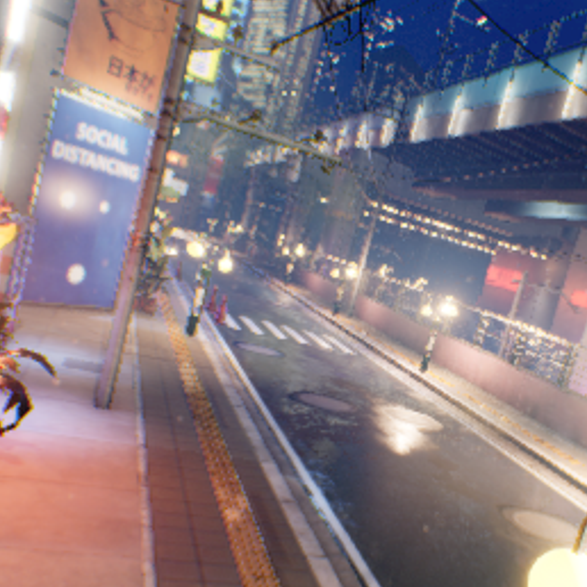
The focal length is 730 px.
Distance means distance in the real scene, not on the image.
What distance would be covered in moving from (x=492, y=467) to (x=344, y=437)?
2.90 metres

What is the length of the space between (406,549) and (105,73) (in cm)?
1262

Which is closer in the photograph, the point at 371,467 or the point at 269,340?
the point at 371,467

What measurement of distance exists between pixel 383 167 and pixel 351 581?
41823 mm

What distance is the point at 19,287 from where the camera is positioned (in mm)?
13244

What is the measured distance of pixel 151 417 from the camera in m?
10.7

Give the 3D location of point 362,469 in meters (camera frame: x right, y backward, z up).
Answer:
(1.13, -11.09, -2.76)

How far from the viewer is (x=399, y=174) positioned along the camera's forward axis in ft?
156

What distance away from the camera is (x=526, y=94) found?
2784 centimetres

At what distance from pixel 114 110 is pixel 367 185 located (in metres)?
31.5

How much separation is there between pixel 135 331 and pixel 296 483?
8.23 metres

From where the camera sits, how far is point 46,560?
6110 mm

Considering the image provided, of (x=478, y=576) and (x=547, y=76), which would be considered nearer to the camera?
(x=478, y=576)

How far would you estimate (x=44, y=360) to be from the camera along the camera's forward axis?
7.45 meters

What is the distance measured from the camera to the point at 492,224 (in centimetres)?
4910

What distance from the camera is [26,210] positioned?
16.5 m

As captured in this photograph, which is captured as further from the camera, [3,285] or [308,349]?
[308,349]

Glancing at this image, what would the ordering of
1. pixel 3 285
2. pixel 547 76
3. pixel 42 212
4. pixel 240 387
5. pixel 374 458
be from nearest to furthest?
1. pixel 3 285
2. pixel 374 458
3. pixel 240 387
4. pixel 42 212
5. pixel 547 76

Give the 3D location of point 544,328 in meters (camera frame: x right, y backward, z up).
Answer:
(18.77, -51.38, -2.63)

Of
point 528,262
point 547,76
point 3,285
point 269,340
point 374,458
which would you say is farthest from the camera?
point 528,262

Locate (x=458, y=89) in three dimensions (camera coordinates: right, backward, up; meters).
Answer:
(8.07, -34.69, 9.55)

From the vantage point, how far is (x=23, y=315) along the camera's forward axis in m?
15.9

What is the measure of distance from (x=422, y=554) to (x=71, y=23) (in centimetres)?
1277
